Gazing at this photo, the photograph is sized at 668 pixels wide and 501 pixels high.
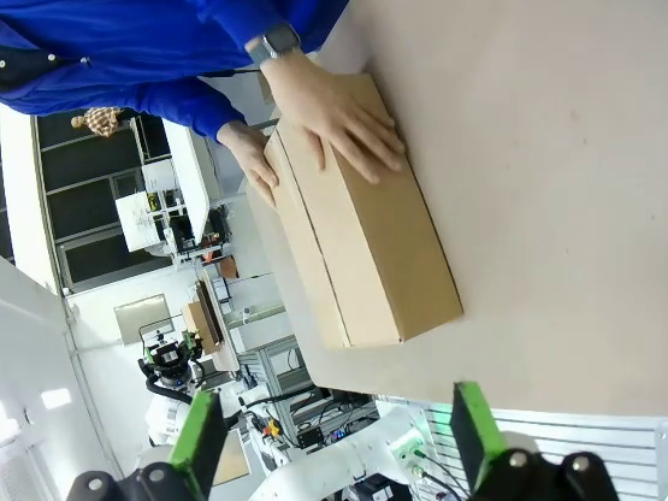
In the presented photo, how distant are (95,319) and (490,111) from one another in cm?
557.4

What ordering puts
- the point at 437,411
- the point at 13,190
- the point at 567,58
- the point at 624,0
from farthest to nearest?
1. the point at 13,190
2. the point at 437,411
3. the point at 567,58
4. the point at 624,0

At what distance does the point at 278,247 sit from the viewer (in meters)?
1.099

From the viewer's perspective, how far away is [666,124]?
0.254 meters

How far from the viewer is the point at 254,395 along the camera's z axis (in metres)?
2.281

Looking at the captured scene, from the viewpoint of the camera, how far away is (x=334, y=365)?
984 mm

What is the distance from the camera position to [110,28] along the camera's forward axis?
1.637 ft

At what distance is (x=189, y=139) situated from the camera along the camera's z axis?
181.2 cm

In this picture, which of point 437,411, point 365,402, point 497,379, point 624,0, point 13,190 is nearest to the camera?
point 624,0

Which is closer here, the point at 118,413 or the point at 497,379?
the point at 497,379

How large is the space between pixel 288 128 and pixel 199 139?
1.373 metres

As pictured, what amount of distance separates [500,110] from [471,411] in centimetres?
36.4

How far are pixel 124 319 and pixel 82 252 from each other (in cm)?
106.4

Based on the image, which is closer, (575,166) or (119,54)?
(575,166)

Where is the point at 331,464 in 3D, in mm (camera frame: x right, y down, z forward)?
(-3, 459, 862)

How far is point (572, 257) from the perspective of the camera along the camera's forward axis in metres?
0.372

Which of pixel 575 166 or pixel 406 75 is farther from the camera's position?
pixel 406 75

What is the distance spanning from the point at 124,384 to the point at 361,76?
539.9 cm

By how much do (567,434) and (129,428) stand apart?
543.6 cm

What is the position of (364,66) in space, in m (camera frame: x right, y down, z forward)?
(0.044, -0.259, 0.578)

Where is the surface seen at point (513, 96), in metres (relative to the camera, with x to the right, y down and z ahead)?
(0.174, -0.150, 0.382)

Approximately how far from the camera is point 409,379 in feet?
2.309

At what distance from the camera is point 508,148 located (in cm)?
40.8
